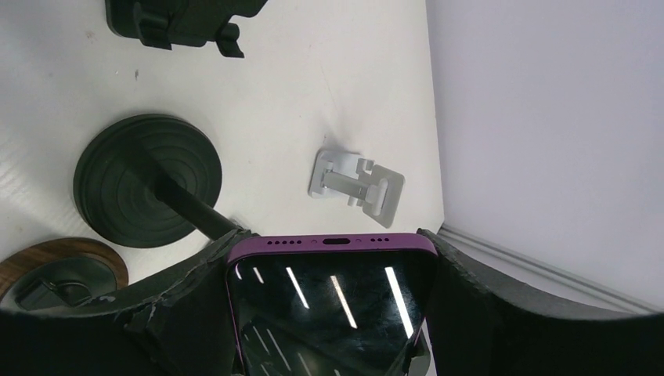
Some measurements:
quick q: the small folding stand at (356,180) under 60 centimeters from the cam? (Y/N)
Y
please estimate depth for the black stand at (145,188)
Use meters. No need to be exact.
0.26 meters or so.
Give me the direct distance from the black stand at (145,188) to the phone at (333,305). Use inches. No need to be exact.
~9 inches
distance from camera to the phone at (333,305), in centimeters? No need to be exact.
That's 11 centimeters.
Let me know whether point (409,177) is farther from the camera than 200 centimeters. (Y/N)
N
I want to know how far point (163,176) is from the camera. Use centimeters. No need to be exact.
27 centimeters.
